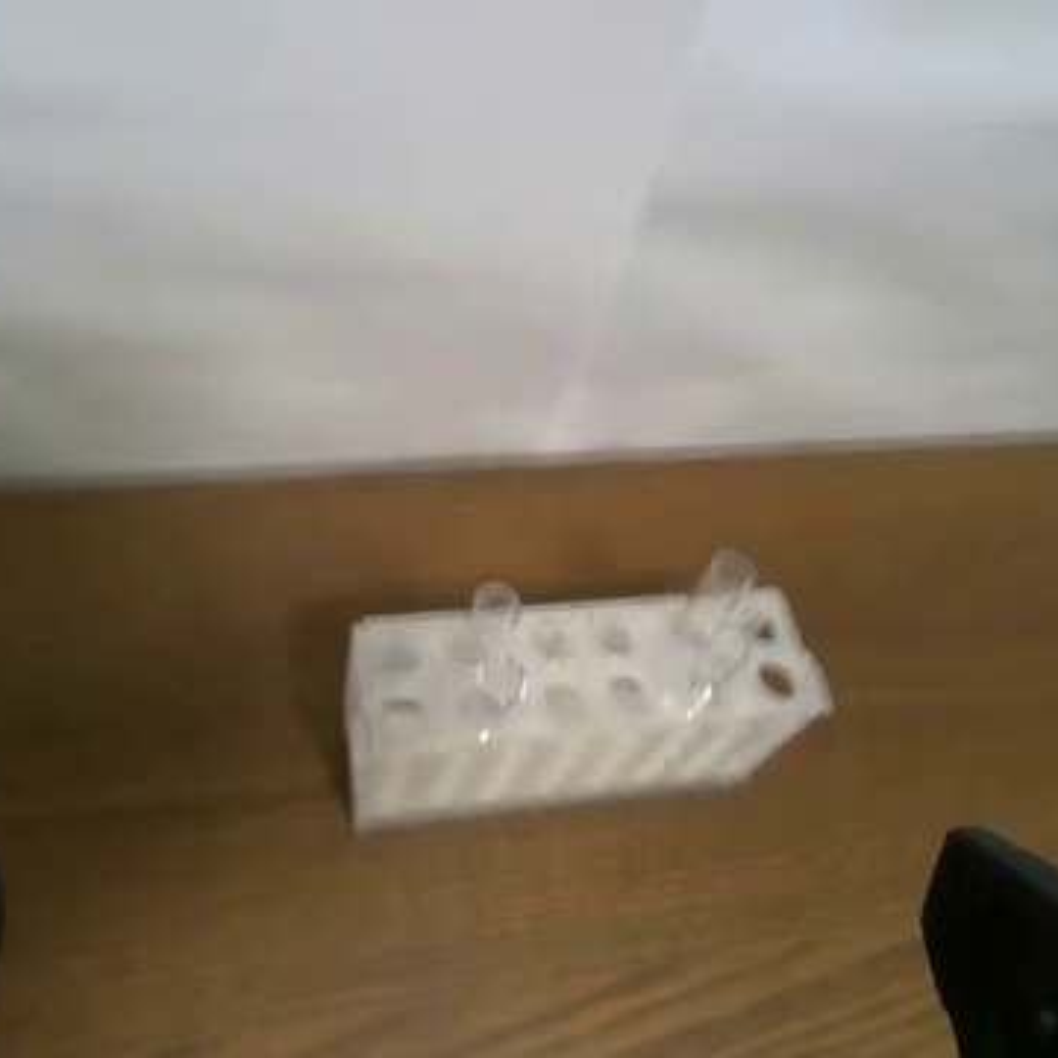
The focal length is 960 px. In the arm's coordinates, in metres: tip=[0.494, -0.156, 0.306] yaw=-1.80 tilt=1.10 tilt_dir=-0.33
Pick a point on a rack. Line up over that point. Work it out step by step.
Rack: pixel (583, 733)
Going straight down, the gripper lands: below the picture
Error right in the picture: about 0.076 m
Error up in the picture: about 0.126 m
Picture right, in the arm's axes = (cos(yaw), sin(yaw)) = (cos(-1.80), sin(-1.80)) = (-0.227, -0.974)
Picture up, in the arm's axes = (-sin(yaw), cos(yaw)) = (0.974, -0.227)
Move = error right * picture right + error up * picture up = 0.076 * (-0.227, -0.974) + 0.126 * (0.974, -0.227) = (0.105, -0.103) m
New position = tip + move = (0.494, -0.156) + (0.105, -0.103) = (0.599, -0.259) m
Distance to move = sqrt(0.105^2 + (-0.103)^2) = 0.147 m
Lined up already (within 0.02 m)? 0.147 >= 0.02, so no
